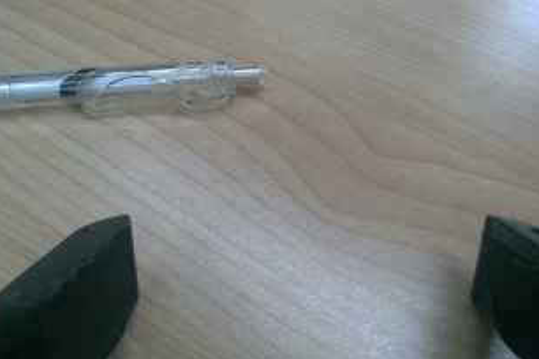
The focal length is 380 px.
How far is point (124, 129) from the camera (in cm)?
12.7
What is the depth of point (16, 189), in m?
0.117
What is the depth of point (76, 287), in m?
0.065
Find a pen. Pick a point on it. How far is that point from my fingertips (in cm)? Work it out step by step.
Where the fingertips would meet: pixel (301, 232), depth: about 11.2 cm
Pen: pixel (194, 85), depth: about 12.5 cm
Ahead = object depth - fingertip depth = 12.5 - 11.2 = 1.3 cm
Right of the fingertips: about -3.4 cm
Down from the fingertips: about -4.8 cm
Total distance = sqrt(ahead^2 + right^2 + down^2) = sqrt(1.3^2 + (-3.4)^2 + (-4.8)^2) = 6.0 cm
